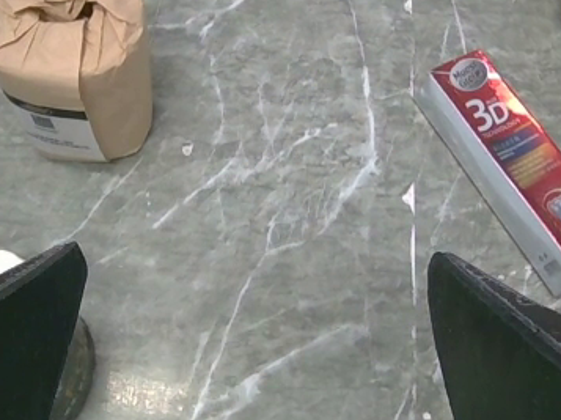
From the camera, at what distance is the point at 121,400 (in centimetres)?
39.6

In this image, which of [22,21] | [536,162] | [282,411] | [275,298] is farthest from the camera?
[536,162]

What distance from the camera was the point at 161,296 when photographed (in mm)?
426

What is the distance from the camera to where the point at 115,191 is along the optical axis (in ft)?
1.481

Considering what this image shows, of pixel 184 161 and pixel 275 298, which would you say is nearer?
pixel 275 298

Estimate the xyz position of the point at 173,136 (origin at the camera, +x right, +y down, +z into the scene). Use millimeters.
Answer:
(-83, -58, 476)

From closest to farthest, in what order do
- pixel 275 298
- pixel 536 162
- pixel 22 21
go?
1. pixel 22 21
2. pixel 275 298
3. pixel 536 162

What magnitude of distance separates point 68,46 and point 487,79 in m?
0.322

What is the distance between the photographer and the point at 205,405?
0.402 m

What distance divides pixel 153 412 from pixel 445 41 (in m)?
0.395

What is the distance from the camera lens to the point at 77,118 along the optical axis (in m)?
0.388

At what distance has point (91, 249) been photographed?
0.433m

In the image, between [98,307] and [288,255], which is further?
[288,255]

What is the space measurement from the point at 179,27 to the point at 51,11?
0.537ft

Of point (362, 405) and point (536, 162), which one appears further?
point (536, 162)

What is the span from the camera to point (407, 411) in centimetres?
41.8

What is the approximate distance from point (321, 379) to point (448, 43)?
321 millimetres

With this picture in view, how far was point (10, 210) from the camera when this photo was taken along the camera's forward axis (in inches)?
17.14

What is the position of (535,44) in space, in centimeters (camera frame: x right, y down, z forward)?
(23.6, -15.3, 56.3)

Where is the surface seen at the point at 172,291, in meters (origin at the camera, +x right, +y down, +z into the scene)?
(-0.075, 0.056, 0.428)

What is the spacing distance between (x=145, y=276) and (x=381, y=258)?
0.171 metres

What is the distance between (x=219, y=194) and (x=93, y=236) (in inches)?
3.76

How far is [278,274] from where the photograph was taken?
444 millimetres
